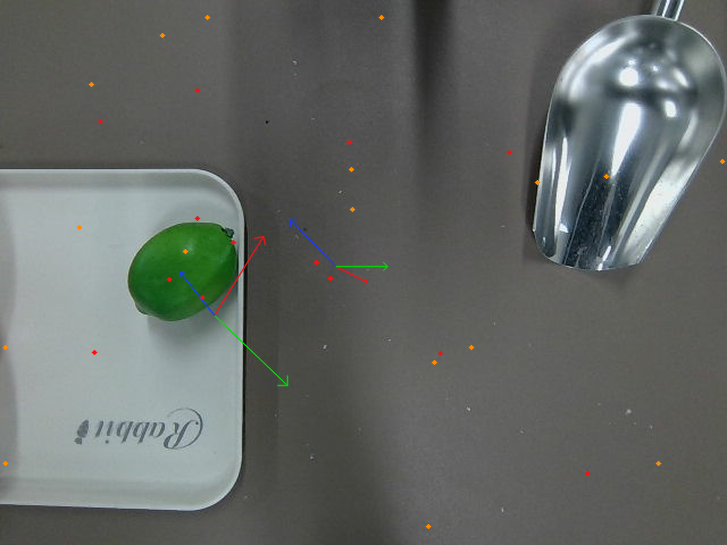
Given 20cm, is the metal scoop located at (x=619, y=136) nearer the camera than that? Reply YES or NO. NO
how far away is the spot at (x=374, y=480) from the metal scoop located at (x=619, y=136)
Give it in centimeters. They're about 26.7cm apart.
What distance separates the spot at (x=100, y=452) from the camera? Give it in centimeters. 35.6cm or so.
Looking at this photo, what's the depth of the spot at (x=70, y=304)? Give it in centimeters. I'd say 35.7cm.
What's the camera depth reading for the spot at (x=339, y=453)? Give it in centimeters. It's about 35.2cm away.
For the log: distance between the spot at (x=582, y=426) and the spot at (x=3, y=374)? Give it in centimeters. Around 39.2cm, point to point.
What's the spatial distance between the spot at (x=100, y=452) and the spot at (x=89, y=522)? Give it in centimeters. It comes to 5.0cm.
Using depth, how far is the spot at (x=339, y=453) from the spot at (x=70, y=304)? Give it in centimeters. Best guess: 20.8cm.
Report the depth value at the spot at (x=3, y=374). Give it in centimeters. Its depth is about 35.9cm.
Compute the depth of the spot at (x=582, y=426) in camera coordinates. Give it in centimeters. Estimated at 34.5cm.
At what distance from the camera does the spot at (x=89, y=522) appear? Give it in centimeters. That's 35.8cm.
